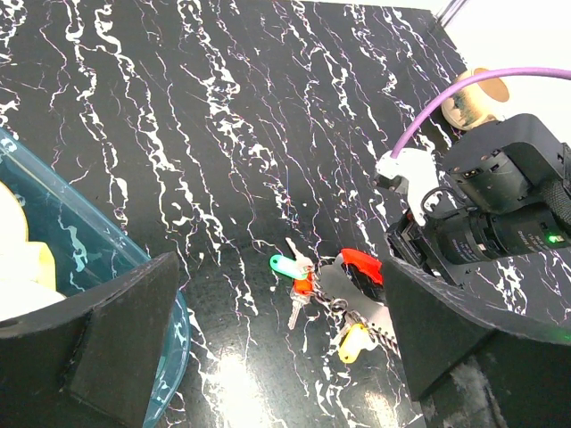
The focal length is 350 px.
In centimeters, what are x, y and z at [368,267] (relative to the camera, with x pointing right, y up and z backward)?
(10.3, -6.3, -43.6)

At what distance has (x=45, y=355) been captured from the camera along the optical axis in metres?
0.069

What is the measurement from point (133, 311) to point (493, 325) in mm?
98

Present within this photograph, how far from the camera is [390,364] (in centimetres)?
41.7

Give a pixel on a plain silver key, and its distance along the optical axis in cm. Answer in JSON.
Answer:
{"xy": [296, 308], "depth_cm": 40.7}

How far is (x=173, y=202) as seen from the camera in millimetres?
413

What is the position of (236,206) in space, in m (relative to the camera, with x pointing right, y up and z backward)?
(-0.063, 0.014, -0.438)

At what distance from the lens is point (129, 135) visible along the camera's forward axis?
0.431m

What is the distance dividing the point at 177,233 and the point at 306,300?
17.0cm

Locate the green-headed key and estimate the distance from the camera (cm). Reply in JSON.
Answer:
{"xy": [283, 264], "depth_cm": 41.9}

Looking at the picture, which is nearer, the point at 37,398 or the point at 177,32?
the point at 37,398

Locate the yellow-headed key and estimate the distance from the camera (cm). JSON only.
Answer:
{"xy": [352, 341], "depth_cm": 41.0}

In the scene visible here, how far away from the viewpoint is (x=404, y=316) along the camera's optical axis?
0.402 ft

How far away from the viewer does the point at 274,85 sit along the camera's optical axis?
1.804 ft

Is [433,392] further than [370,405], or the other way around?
[370,405]

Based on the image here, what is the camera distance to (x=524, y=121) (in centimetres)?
24.6

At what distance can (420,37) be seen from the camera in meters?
0.759

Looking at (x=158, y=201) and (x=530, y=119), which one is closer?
(x=530, y=119)

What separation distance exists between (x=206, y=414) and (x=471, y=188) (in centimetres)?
31.6

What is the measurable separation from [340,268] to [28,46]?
1.597 ft
